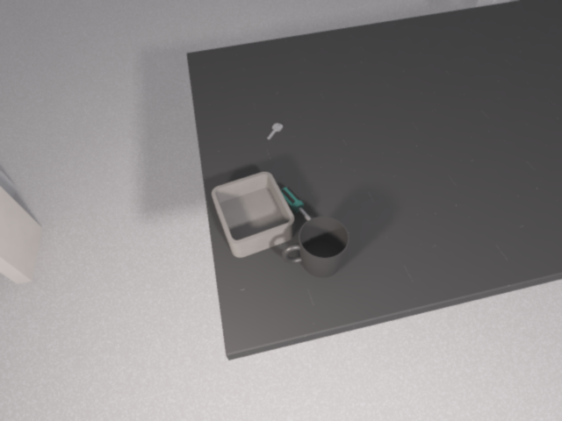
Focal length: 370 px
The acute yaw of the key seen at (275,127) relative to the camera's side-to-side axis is 62 degrees.
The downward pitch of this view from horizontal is 53 degrees.
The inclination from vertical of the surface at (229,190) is 1 degree.
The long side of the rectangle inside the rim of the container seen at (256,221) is 12 cm.
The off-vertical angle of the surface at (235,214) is 90 degrees.
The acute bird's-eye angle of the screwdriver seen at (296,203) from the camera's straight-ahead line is 31 degrees.
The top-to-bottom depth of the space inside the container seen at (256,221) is 4 cm.
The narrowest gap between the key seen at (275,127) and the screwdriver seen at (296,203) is 16 cm.
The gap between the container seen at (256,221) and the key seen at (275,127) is 13 cm.
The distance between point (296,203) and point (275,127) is 24 cm.
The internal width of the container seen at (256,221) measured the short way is 10 cm.
